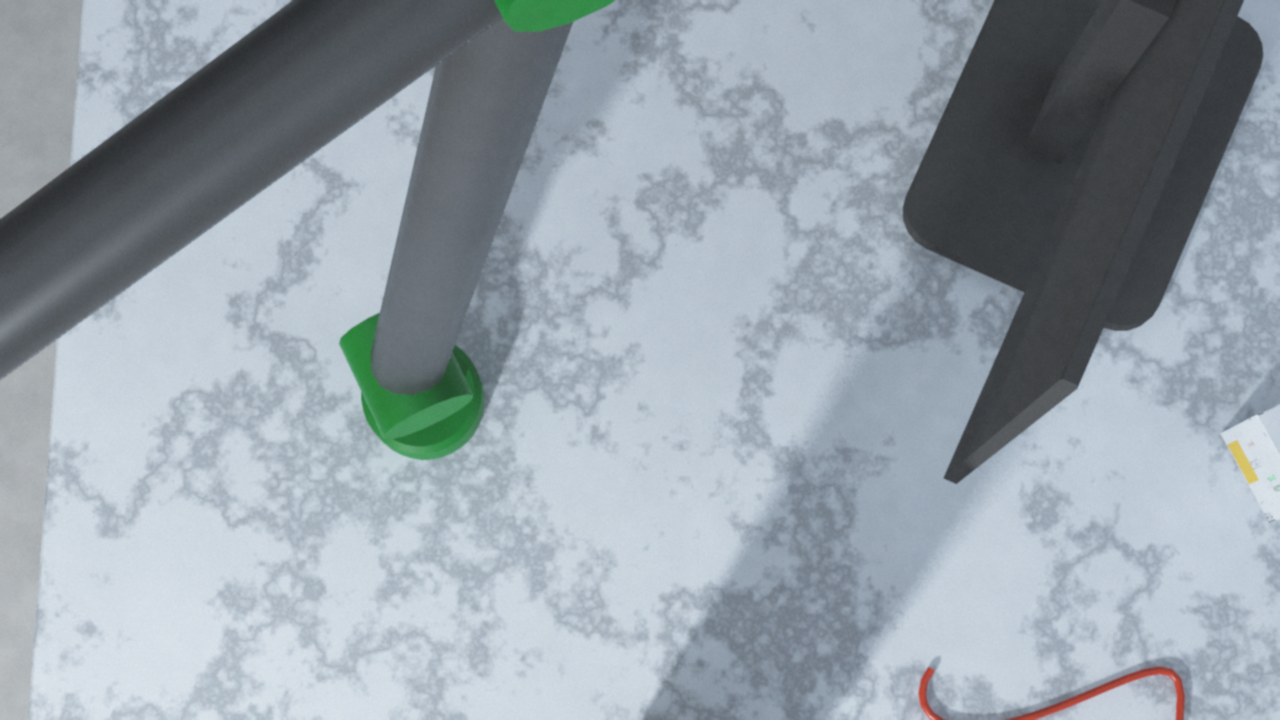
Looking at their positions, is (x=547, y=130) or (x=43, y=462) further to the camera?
(x=43, y=462)

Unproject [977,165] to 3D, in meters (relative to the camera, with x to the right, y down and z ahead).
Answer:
(0.210, -0.121, 1.299)

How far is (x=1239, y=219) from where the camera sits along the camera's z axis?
1303mm

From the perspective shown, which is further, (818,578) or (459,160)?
(818,578)

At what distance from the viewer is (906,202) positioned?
129.5 cm

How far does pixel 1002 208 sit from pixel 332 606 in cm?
47.9

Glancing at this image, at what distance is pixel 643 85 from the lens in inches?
51.89

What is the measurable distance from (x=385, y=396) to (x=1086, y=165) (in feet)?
1.324

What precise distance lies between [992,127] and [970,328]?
0.128 metres

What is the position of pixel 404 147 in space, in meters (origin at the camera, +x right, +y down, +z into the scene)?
(-0.148, -0.134, 1.311)

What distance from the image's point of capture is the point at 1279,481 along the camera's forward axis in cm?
121.9

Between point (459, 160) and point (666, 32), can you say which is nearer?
point (459, 160)

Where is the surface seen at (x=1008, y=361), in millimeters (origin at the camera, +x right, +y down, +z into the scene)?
(190, 1, 1075)

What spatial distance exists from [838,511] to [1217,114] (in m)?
0.346

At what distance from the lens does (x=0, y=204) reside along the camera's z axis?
2195 mm

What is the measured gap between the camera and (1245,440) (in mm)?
1242

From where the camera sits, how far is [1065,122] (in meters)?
1.228

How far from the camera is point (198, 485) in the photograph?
4.175ft

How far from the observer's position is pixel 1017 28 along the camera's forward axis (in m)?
1.315

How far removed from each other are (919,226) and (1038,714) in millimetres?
305

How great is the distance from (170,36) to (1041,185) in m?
0.557

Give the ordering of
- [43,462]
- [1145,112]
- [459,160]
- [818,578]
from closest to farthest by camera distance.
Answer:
[459,160] → [1145,112] → [818,578] → [43,462]

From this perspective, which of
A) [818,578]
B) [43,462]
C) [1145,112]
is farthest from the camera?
[43,462]
